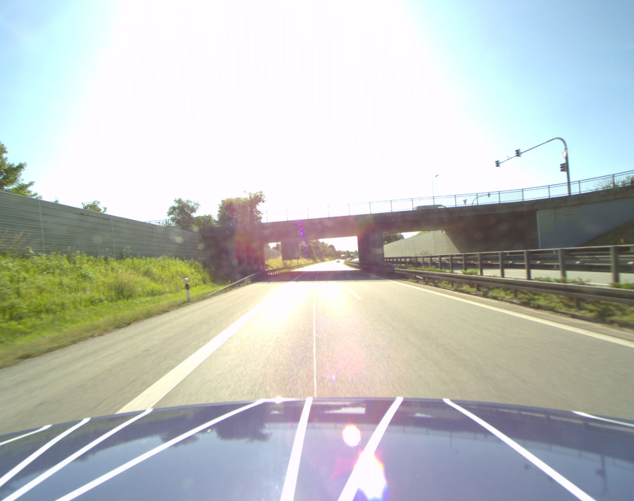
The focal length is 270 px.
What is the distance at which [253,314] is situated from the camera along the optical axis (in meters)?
8.28

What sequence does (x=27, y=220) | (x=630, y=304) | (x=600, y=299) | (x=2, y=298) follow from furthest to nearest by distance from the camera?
(x=27, y=220) > (x=2, y=298) > (x=600, y=299) > (x=630, y=304)

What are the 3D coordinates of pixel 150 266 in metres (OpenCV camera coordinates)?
(-10.08, 1.00, 15.77)

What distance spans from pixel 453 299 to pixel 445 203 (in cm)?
1955

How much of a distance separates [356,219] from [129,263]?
19.5 meters

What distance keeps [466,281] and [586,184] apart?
81.2 ft

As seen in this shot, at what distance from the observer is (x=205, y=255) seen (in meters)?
27.9

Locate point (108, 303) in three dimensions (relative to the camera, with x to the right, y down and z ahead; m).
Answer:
(-8.68, 2.23, 10.73)

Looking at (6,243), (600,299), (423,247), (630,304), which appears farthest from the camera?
(423,247)

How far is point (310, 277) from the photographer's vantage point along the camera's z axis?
970 inches

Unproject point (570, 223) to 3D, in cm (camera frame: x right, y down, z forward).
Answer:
(2395, -244, 2616)

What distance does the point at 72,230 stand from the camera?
13.1 metres

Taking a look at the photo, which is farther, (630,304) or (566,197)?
(566,197)

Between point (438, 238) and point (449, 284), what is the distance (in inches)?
1580

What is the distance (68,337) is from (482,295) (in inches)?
519

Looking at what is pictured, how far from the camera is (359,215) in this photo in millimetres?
27386

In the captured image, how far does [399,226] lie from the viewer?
32840 mm

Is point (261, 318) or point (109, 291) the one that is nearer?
point (261, 318)

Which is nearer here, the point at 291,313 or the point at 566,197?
the point at 291,313

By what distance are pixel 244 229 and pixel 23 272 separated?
18591 mm

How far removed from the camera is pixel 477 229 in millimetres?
37463

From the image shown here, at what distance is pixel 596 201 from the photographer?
985 inches

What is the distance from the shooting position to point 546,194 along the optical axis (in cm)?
2666
